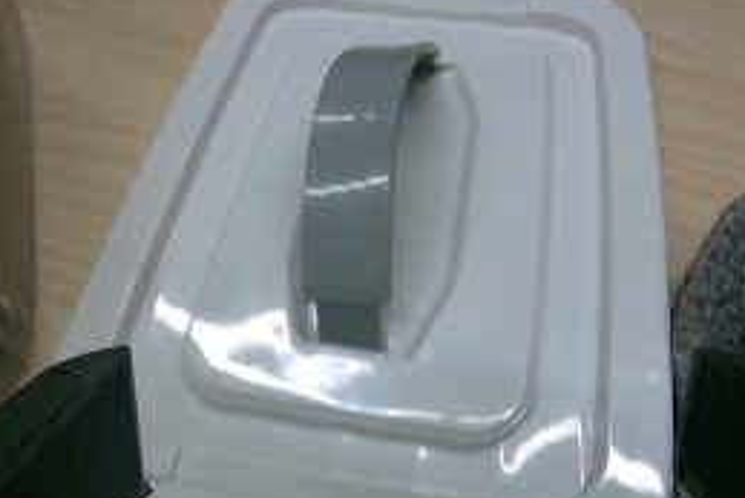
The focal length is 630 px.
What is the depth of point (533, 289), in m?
0.184
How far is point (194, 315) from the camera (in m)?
0.185
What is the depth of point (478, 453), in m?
0.163
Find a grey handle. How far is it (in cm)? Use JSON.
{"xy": [360, 188], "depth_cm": 16.3}
